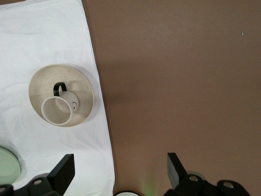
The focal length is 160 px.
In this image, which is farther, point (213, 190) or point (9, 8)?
point (9, 8)

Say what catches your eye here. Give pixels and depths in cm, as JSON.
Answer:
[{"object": "plate", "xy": [41, 82], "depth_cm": 54.6}, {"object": "mug", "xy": [58, 109], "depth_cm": 57.8}]

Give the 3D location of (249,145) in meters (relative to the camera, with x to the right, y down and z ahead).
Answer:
(0.465, 0.184, 0.614)

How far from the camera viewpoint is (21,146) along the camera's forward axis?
0.638m

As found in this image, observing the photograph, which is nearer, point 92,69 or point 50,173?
point 50,173

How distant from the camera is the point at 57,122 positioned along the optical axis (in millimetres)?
519

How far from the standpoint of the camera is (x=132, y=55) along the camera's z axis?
0.521 metres

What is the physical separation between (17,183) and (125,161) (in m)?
0.499

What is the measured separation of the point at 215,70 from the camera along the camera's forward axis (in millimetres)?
528

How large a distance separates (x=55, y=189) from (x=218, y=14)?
1.904ft

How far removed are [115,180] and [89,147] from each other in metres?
0.198

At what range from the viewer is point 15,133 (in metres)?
0.620

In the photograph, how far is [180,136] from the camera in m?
0.611

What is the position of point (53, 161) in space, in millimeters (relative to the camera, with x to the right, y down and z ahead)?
(-328, 263, 657)

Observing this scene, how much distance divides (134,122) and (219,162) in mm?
392

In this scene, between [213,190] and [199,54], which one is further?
[199,54]

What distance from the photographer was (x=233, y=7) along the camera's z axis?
1.539ft

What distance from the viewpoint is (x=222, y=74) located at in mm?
531
